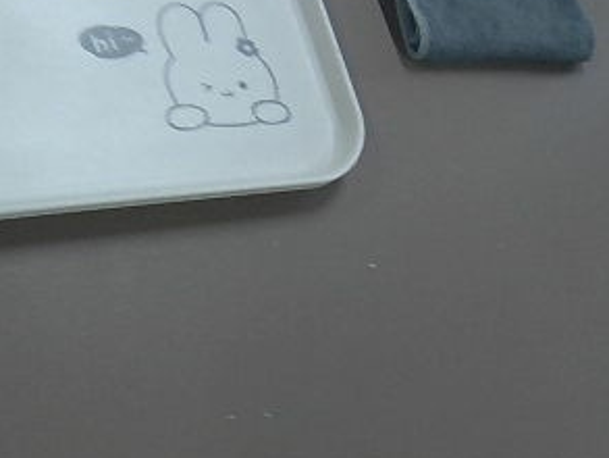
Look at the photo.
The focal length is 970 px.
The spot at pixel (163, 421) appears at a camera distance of 35.0 centimetres.
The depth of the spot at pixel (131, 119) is 39.9 centimetres.
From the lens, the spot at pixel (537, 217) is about 48.4 centimetres away.
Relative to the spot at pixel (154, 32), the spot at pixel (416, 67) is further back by 6.6 centimetres.
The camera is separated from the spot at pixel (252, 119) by 42.7 centimetres.
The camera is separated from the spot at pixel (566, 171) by 50.7 centimetres.
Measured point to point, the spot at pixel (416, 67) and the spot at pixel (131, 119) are 15.8 centimetres apart.
